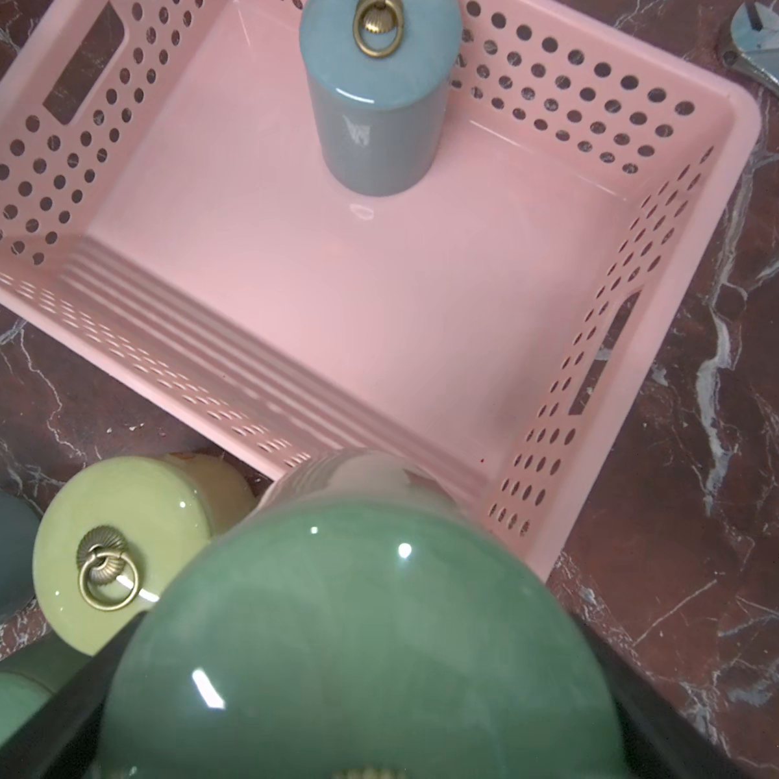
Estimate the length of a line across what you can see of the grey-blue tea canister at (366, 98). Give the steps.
Actual size ≈ 7.0 cm
Edge pixels: (311, 98), (447, 98)
Apparent size = 447 - 311 = 136 px
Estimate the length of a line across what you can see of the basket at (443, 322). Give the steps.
Actual size ≈ 34.2 cm
Edge pixels: (20, 53), (655, 353)
Apparent size = √((655 - 20)² + (353 - 53)²) = 702 px
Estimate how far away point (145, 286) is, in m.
0.294
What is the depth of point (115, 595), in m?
0.180
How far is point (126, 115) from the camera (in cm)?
29.0
